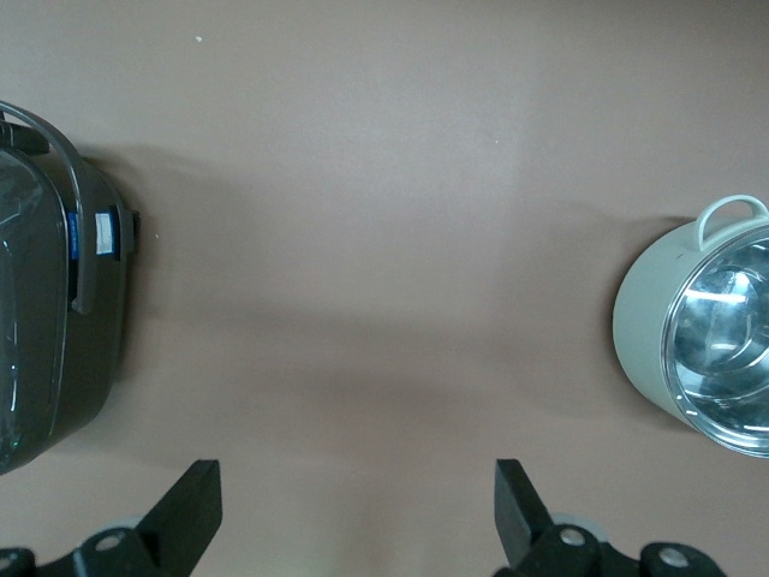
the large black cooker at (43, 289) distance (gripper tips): 417 mm
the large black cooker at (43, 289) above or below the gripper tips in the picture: above
